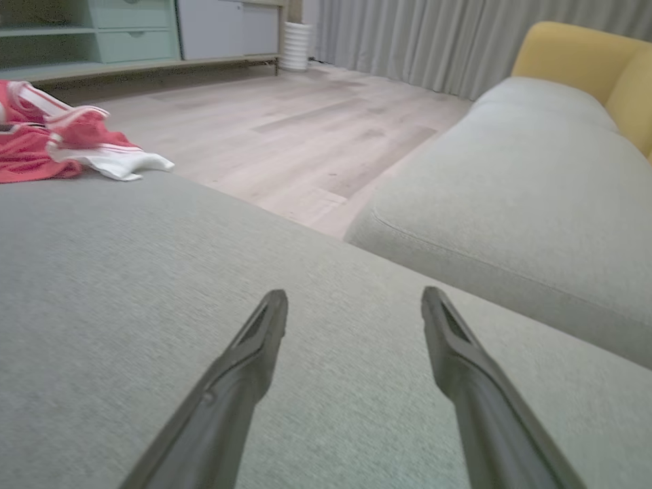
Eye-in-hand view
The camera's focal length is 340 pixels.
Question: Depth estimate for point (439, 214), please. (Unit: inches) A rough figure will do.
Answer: 18

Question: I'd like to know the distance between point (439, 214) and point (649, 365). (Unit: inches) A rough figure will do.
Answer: 12

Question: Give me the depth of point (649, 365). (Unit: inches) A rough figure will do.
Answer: 13

